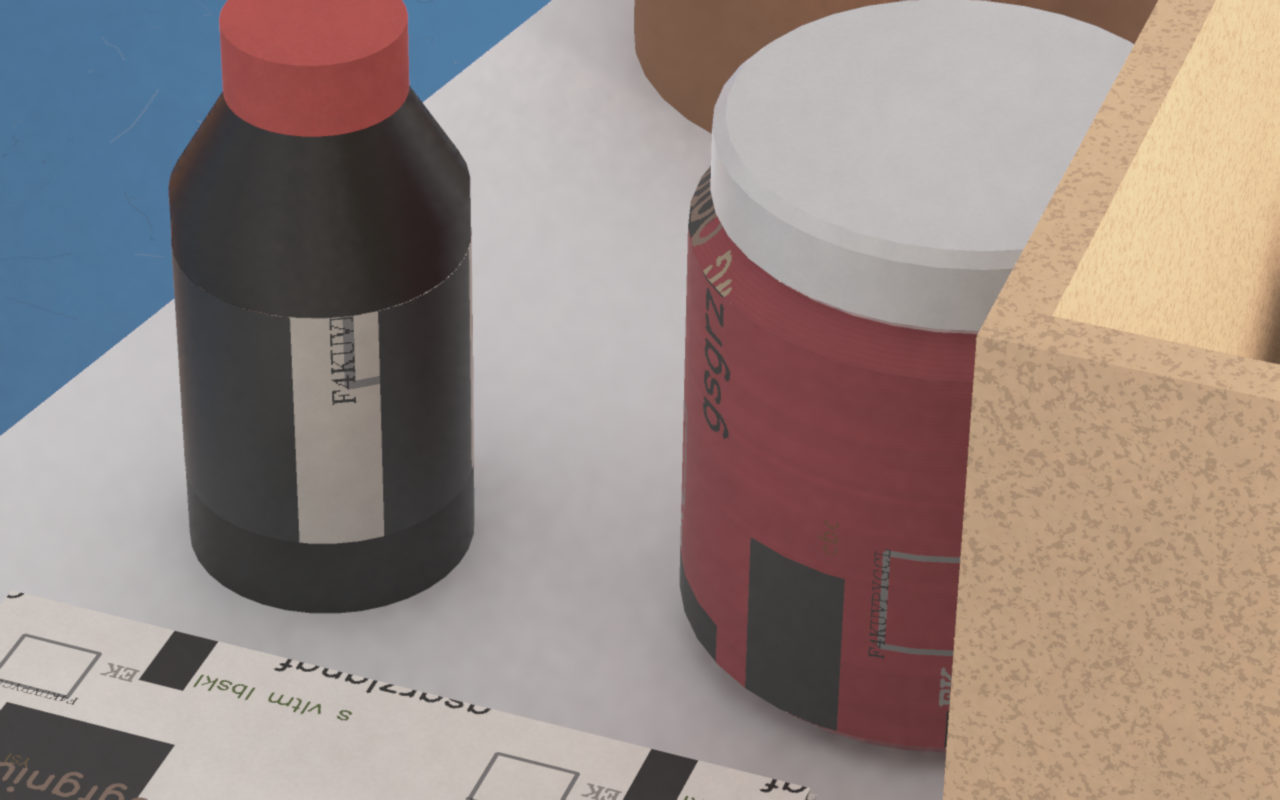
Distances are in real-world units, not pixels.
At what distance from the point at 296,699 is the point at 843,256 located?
0.366 ft

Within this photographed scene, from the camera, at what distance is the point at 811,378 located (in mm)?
636

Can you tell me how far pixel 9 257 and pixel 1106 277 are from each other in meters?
1.538

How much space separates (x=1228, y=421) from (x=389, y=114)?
303mm

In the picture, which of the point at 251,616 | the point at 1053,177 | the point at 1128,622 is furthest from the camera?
the point at 251,616

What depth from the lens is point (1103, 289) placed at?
1.349 feet

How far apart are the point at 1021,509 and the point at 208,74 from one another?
1677 millimetres

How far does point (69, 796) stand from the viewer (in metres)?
0.632

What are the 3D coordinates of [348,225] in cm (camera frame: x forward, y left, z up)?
(66.3, 4.6, 2.8)

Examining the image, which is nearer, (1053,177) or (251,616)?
(1053,177)

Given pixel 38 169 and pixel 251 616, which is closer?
pixel 251 616

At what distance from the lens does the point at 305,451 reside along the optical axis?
2.245ft

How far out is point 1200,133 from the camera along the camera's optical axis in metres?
0.446

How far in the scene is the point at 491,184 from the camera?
0.814 metres

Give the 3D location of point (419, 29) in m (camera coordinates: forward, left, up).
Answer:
(2.083, 0.110, 0.185)

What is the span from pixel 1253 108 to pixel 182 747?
23.3cm

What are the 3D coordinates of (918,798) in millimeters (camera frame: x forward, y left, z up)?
(668, -45, -64)

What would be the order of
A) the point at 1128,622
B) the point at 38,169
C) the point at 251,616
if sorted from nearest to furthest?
the point at 1128,622, the point at 251,616, the point at 38,169

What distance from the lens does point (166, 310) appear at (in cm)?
77.7

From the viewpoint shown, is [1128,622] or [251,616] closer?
[1128,622]

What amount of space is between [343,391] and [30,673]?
0.225ft

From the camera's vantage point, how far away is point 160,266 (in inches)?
75.08

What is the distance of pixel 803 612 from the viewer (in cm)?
66.2
